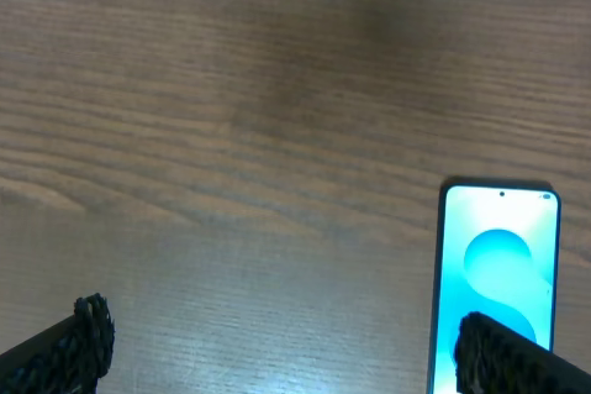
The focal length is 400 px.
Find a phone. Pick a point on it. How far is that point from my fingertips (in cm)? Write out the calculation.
Where the fingertips would meet: pixel (279, 337), depth ≈ 9.5 cm
Phone: pixel (497, 234), depth ≈ 25.7 cm
Forward = object depth - fingertip depth = 25.7 - 9.5 = 16.2 cm
Right of the fingertips ≈ 13.9 cm
Down from the fingertips ≈ -0.9 cm
Total distance = sqrt(forward^2 + right^2 + down^2) = sqrt(16.2^2 + 13.9^2 + (-0.9)^2) = 21.4 cm
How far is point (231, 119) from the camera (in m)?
0.271
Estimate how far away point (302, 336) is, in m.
0.267
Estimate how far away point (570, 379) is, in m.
0.066
